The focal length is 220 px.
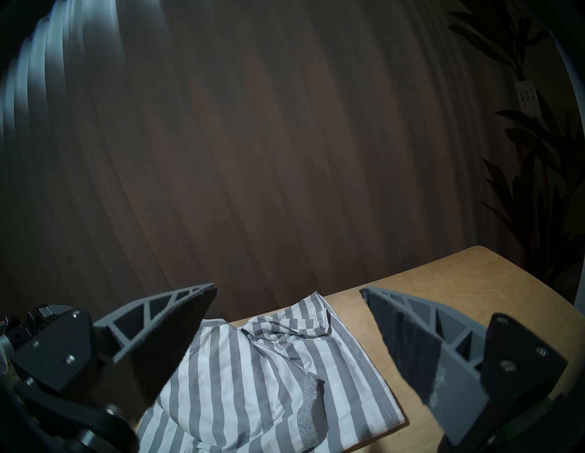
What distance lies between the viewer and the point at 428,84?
28.99 inches

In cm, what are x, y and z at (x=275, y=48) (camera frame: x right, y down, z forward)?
(-5.1, -64.9, 74.2)

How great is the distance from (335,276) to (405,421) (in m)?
0.829

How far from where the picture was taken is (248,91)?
0.794 m

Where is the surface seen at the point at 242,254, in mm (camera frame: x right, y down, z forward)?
(-214, 134, 1003)

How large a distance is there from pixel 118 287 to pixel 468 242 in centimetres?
177.2

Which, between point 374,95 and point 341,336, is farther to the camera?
point 374,95

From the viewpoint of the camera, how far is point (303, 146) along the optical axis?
84.1 cm

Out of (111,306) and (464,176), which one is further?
(111,306)

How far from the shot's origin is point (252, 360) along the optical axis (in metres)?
0.305

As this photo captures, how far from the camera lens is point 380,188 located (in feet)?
2.848

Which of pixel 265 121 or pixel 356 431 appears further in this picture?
pixel 265 121

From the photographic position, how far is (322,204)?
905 mm

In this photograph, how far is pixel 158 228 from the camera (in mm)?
988

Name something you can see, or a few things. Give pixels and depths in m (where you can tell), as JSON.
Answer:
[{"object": "grey ribbed band", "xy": [308, 407]}, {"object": "shirt", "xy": [253, 379], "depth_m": 0.282}]

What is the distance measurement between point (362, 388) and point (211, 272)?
0.925 m

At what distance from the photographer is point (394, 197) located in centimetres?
87.6

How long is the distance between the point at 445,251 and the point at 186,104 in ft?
4.158
